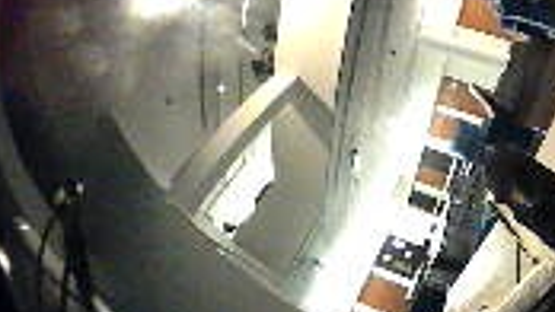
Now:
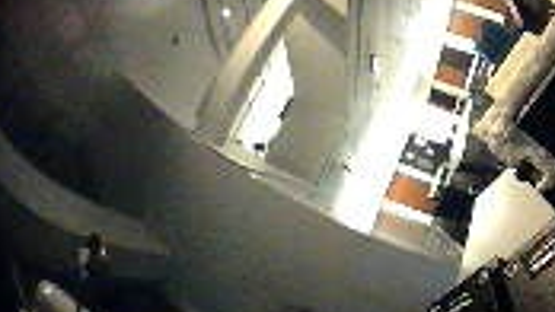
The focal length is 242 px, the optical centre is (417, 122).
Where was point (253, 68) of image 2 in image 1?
[237, 147]
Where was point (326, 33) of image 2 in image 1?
[313, 126]
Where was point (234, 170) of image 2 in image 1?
[204, 244]
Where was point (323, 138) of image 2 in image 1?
[298, 230]
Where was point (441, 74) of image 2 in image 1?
[422, 176]
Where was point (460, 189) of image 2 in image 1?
[437, 284]
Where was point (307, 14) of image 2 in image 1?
[297, 104]
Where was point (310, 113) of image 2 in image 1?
[287, 202]
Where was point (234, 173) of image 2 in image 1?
[204, 247]
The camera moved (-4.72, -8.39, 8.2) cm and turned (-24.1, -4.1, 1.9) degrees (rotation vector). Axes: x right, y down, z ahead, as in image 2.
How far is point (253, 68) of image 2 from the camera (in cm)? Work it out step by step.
Match in image 1: (237, 147)
Lens distortion: too large to triangulate
Estimated depth ≈ 291.5 cm
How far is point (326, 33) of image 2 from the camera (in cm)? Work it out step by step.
Match in image 1: (313, 126)
Lens distortion: too large to triangulate
Estimated depth ≈ 357.2 cm
